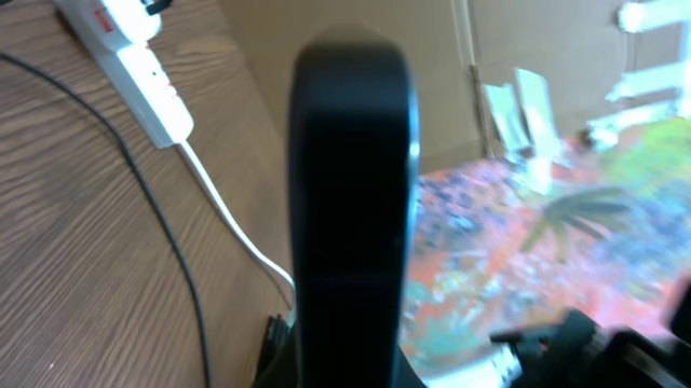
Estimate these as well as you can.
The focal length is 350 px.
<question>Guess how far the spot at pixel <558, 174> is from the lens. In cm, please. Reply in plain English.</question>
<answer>The spot at pixel <558, 174> has a depth from the camera of 86.9 centimetres.</answer>
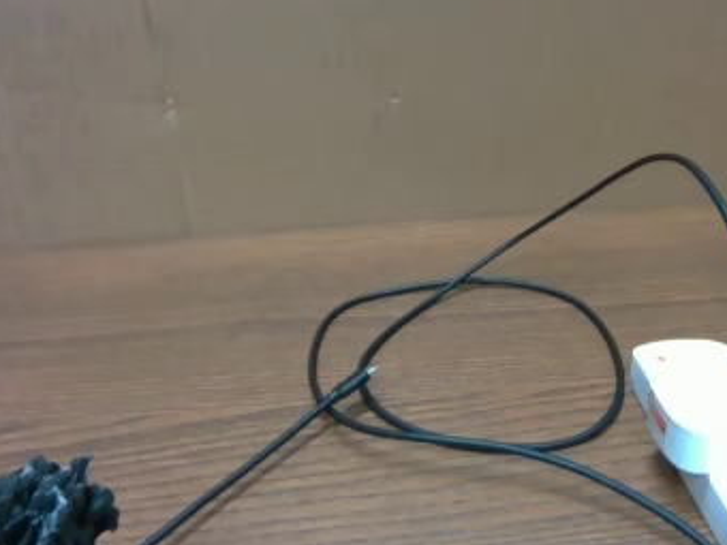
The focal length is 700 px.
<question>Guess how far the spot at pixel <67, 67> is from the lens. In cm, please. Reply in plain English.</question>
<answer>The spot at pixel <67, 67> has a depth from the camera of 58.9 centimetres.</answer>
